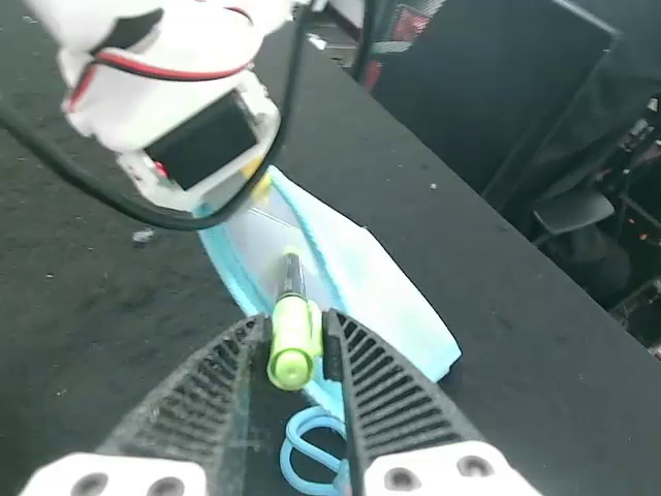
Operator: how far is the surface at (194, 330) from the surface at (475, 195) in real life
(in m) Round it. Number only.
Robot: 0.33
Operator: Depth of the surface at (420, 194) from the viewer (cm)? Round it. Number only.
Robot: 45
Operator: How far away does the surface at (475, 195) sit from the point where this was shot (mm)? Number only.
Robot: 486
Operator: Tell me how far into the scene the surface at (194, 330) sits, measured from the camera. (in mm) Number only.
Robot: 282
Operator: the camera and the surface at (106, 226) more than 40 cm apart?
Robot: no
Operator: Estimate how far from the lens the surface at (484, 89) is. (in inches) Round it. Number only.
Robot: 26
